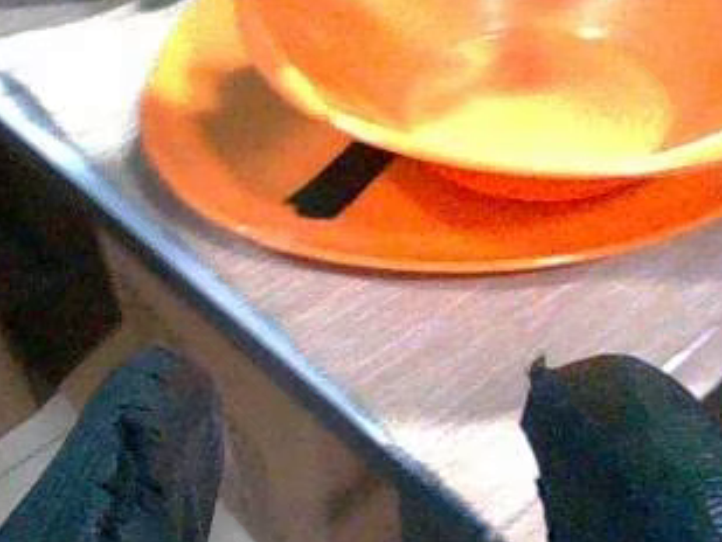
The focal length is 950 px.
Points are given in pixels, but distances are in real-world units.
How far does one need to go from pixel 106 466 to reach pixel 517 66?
279 millimetres

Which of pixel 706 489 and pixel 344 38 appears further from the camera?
pixel 344 38

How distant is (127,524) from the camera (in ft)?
0.22

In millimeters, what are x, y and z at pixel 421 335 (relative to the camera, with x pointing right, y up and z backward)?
(16, -18, -258)

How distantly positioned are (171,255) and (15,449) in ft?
2.71

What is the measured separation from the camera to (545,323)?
0.848ft

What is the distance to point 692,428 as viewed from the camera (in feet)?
0.26

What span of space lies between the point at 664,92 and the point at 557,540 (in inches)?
9.63

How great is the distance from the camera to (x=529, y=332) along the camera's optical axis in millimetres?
256

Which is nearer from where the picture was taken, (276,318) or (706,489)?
(706,489)

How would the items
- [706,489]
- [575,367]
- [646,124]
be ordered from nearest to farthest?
[706,489], [575,367], [646,124]

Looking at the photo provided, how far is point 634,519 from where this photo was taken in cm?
7.2

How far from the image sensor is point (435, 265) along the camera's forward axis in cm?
26.1

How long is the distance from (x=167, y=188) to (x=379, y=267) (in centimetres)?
8.3

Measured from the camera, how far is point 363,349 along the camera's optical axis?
25.6 cm

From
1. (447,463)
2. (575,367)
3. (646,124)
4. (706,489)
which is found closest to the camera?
(706,489)

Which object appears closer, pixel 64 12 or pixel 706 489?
pixel 706 489

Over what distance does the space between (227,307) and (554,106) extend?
12.6cm

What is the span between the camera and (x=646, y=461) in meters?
0.07

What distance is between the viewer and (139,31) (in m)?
0.37

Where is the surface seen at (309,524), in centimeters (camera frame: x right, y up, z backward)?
(-4.1, -19.9, -73.4)

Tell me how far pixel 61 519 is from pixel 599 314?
0.21 metres

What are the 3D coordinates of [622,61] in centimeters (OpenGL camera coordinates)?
(8.7, 6.9, -32.4)
